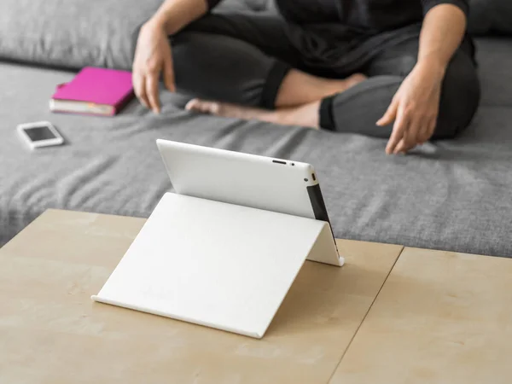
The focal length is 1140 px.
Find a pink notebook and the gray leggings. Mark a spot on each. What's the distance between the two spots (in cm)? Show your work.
Pink notebook: at (94, 92), depth ≈ 226.4 cm
Gray leggings: at (276, 49), depth ≈ 229.1 cm
Difference across the image ≈ 37.3 cm
Depth difference = 229.1 − 226.4 = 2.7 cm
Distance = √(difference across the image² + depth difference²) = √(37.3² + 2.7²) = 37.4 cm
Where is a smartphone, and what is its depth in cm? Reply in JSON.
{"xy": [39, 135], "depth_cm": 212.2}
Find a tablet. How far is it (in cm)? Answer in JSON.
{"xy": [244, 179], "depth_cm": 159.7}
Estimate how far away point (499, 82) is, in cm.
223.7
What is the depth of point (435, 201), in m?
1.842
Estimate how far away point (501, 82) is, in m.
2.237
